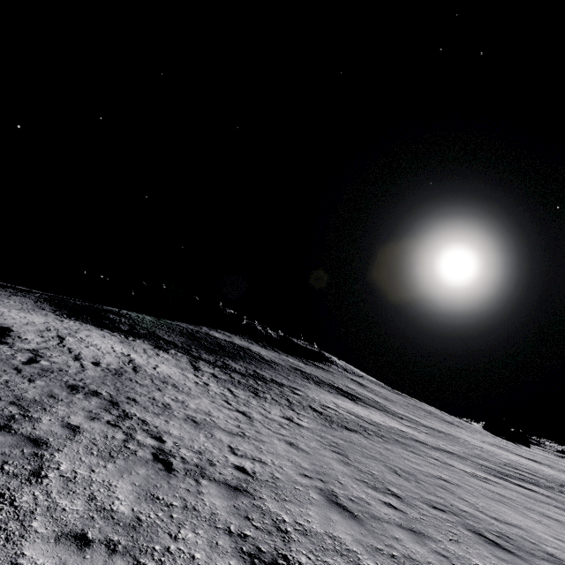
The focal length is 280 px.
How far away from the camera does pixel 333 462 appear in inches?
392

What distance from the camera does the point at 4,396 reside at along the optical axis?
733 cm

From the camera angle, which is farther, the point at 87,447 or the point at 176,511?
the point at 87,447

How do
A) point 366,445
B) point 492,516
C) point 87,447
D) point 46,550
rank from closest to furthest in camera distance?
point 46,550
point 87,447
point 492,516
point 366,445

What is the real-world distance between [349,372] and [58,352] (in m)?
69.2

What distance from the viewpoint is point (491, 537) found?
731 cm

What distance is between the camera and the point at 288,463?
8.51 metres

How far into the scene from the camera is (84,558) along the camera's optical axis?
129 inches

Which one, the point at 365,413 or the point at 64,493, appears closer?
the point at 64,493

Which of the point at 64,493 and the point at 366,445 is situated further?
the point at 366,445

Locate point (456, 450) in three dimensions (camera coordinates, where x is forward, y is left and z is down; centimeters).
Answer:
(2392, -1476, 1424)

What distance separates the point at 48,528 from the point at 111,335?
1055 inches

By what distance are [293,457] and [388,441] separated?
1144 centimetres

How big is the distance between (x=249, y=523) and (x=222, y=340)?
140 feet

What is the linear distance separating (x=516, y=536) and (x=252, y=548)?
27.7ft

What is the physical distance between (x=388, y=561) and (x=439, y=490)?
7.08 meters

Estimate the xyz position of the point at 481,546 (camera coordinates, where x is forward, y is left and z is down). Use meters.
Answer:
(6.56, -4.62, 6.14)

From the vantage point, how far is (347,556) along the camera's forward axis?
4727mm

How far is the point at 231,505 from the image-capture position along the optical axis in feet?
17.3

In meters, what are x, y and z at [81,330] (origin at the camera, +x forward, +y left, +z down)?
(23.72, 16.86, 4.04)

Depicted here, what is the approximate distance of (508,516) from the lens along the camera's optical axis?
31.5 feet

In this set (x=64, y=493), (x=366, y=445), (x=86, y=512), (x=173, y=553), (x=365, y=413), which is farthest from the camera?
(x=365, y=413)

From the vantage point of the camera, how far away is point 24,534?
3.35 metres
